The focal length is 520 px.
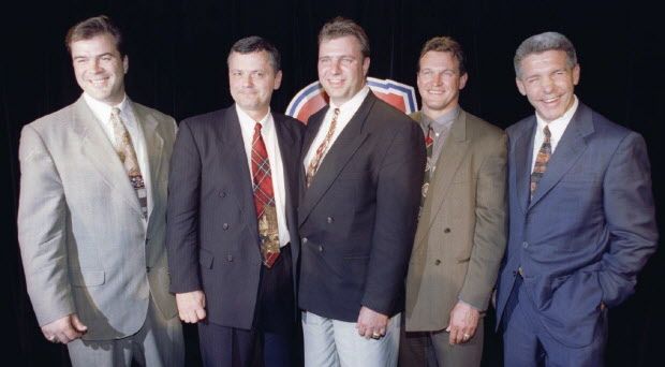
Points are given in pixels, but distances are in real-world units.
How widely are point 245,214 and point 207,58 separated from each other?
55.0 inches

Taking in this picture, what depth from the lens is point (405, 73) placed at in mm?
3096

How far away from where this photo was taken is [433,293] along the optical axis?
2.13m

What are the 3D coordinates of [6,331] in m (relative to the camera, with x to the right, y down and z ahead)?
(-1.81, 0.82, 2.90)

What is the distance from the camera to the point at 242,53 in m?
2.14

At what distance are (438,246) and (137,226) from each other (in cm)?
120

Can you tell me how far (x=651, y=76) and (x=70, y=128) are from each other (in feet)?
9.90

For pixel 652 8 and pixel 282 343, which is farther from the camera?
pixel 652 8

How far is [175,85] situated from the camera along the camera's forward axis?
3033 mm

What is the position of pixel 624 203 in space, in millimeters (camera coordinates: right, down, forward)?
(1096, 74, 1951)

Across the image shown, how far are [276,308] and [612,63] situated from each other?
2359 millimetres

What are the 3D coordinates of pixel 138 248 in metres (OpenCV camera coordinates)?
(-0.77, 0.26, 2.07)

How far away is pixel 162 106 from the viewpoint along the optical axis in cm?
304

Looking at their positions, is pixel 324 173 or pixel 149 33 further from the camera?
pixel 149 33

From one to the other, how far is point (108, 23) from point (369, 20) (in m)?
1.52

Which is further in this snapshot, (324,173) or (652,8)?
(652,8)

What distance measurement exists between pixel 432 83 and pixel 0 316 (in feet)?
8.62

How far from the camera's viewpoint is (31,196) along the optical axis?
6.29 ft

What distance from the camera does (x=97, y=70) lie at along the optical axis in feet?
6.75

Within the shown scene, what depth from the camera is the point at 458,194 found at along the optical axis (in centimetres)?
211

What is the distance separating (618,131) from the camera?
1.99 metres
